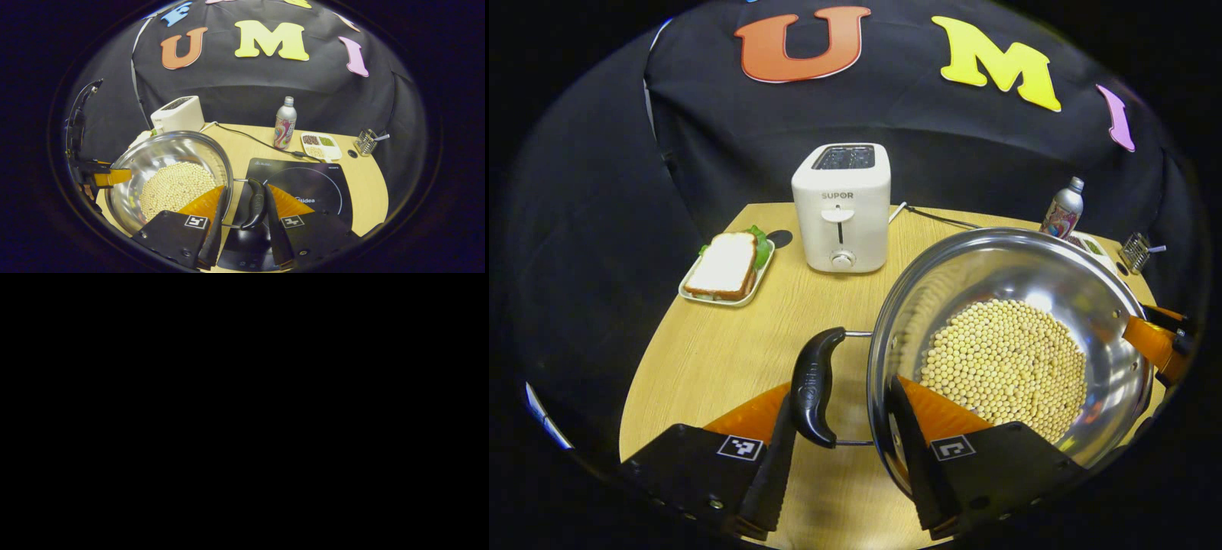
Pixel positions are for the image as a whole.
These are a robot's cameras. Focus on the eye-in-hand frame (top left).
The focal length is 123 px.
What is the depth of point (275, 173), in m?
0.285
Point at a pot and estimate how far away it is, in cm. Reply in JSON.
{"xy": [166, 151], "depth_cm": 23.9}
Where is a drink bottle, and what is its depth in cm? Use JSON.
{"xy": [284, 123], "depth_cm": 36.1}
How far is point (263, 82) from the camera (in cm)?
53.1
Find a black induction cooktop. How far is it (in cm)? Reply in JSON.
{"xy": [314, 182], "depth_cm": 24.7}
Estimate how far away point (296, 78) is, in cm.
48.1
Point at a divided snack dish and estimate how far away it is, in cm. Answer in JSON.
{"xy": [321, 145], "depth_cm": 40.3}
